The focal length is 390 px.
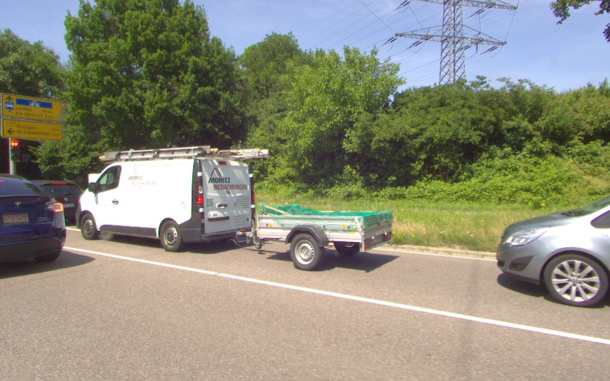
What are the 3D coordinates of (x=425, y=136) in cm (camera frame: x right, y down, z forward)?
(540, -232, 1758)

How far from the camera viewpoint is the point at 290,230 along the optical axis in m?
7.01

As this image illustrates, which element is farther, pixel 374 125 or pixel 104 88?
pixel 104 88

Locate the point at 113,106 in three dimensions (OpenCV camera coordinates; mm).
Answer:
(-11893, -5053, 24271)

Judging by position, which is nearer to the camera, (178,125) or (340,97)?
(340,97)

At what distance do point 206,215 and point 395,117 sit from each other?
14178 millimetres

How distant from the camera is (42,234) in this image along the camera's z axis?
638 cm

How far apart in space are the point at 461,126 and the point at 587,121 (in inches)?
228

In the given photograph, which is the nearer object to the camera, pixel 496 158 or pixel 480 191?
pixel 480 191

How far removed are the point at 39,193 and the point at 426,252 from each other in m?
7.41

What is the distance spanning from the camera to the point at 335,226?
257 inches

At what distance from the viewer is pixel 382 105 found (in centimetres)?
2138

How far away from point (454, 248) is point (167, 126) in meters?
20.8

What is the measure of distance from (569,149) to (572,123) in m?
1.13

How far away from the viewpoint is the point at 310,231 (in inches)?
256

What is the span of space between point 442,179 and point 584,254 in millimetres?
13960

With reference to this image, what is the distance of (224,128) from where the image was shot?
89.9 feet

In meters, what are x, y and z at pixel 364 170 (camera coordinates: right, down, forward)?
(3.00, -0.98, 19.85)

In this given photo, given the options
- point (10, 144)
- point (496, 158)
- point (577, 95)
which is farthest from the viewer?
point (10, 144)

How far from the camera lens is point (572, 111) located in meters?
17.6

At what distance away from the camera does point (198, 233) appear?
7942 millimetres

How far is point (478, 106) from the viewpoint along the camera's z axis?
18175 millimetres

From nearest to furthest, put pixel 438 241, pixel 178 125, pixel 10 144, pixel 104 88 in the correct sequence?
pixel 438 241, pixel 104 88, pixel 178 125, pixel 10 144
